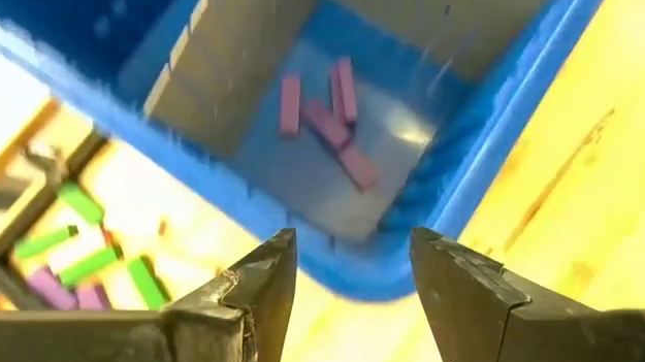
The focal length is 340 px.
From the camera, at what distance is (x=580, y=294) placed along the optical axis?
367 millimetres

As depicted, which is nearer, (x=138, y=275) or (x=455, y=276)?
(x=455, y=276)

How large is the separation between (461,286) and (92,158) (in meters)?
0.513

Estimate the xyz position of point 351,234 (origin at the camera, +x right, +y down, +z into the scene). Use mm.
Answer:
(34, 64, 396)

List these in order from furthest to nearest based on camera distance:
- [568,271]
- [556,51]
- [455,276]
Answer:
[568,271]
[556,51]
[455,276]

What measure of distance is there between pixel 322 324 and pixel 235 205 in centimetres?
24.0

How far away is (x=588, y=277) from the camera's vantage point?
1.213 feet

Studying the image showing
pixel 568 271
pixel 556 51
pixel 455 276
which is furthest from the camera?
pixel 568 271

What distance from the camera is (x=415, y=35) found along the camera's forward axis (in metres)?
0.412

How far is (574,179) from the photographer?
0.391m

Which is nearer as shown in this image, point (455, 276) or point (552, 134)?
point (455, 276)

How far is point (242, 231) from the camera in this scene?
1.368 ft

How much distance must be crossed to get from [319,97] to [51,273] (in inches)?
15.78

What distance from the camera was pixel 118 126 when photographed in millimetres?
220

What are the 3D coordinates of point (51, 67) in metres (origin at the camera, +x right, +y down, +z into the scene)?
(-0.181, -0.076, 0.225)

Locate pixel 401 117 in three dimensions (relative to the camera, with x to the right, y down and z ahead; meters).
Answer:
(0.099, -0.080, 0.416)

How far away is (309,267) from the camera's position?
20.9 centimetres

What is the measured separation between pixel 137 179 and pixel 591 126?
580mm

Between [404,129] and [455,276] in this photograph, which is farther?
[404,129]

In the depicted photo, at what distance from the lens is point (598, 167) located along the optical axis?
0.391 metres

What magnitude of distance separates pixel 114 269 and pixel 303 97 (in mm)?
324

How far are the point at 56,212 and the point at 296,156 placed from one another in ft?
1.044

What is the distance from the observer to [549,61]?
0.223 metres
